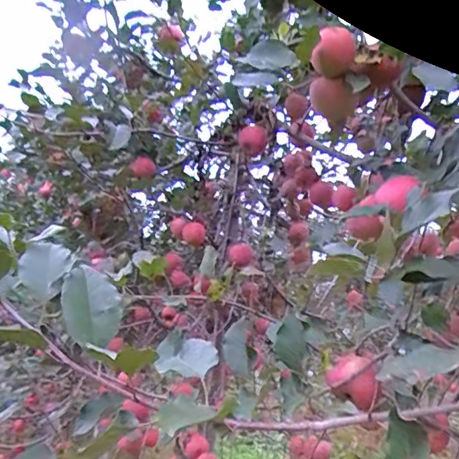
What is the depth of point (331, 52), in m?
0.703
